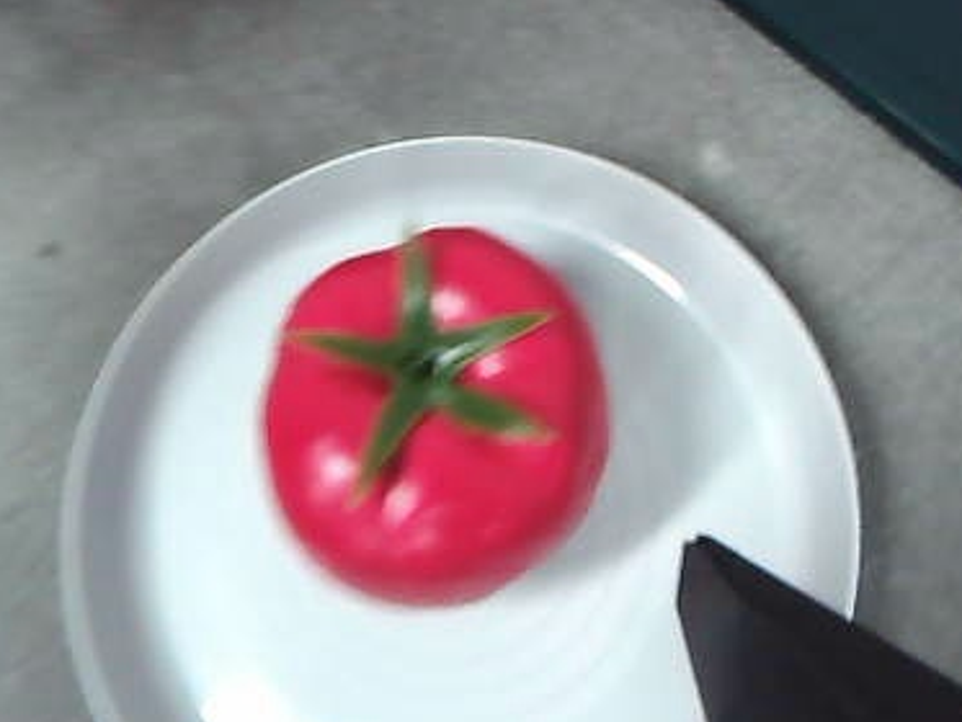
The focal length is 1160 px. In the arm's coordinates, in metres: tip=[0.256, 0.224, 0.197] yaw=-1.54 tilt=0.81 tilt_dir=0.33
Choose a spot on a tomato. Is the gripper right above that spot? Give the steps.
Tomato: at (431, 419)
Where the gripper would land: (523, 696)
Gap right in the image ≈ -0.009 m
Gap up in the image ≈ 0.048 m
Image right, in the arm's axes = (cos(yaw), sin(yaw)) = (cos(-1.54), sin(-1.54)) = (0.031, -1.000)
Image up, in the arm's axes = (-sin(yaw), cos(yaw)) = (1.000, 0.031)
Move = gap right × image right + gap up × image up = -0.009 × (0.031, -1.000) + 0.048 × (1.000, 0.031) = (0.048, 0.010) m
New position = tip + move = (0.256, 0.224) + (0.048, 0.010) = (0.304, 0.234) m
Distance to move = √(0.048² + 0.010²) = 0.049 m
Lined up (within 0.02 m)? 0.049 ≥ 0.02, so no
